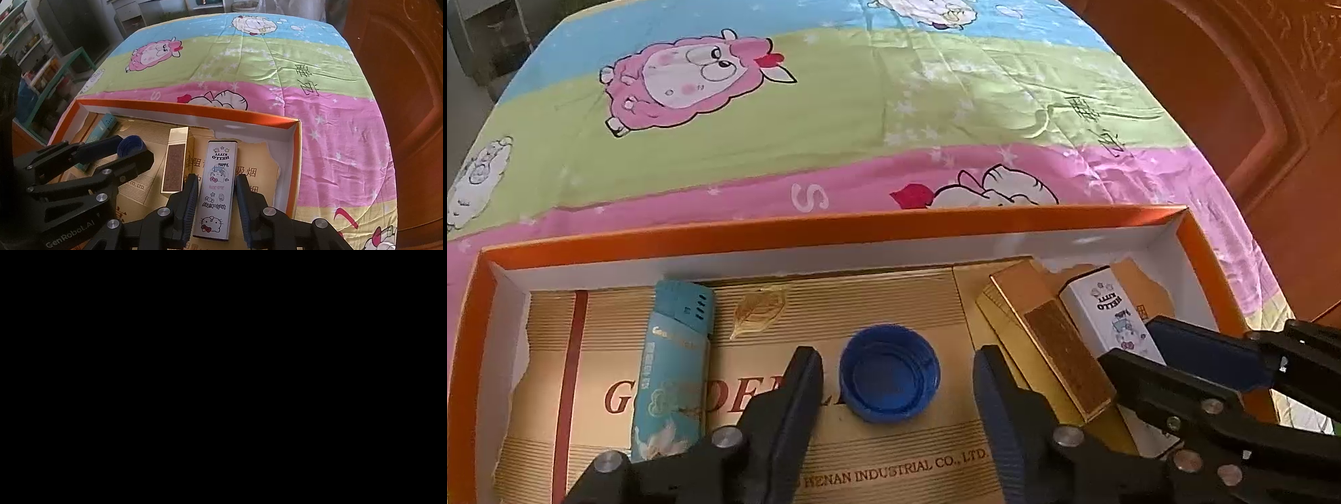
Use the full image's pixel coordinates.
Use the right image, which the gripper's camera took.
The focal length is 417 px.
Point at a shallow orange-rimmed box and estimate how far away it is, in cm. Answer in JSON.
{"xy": [837, 227], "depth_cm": 12.9}
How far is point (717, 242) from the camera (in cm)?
12.2
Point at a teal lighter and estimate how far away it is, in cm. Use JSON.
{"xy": [675, 359], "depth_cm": 11.0}
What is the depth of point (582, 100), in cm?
18.9
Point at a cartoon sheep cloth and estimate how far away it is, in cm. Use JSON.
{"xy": [837, 81], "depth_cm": 21.8}
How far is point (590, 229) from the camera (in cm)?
14.3
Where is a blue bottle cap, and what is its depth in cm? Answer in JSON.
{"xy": [889, 380], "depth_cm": 12.4}
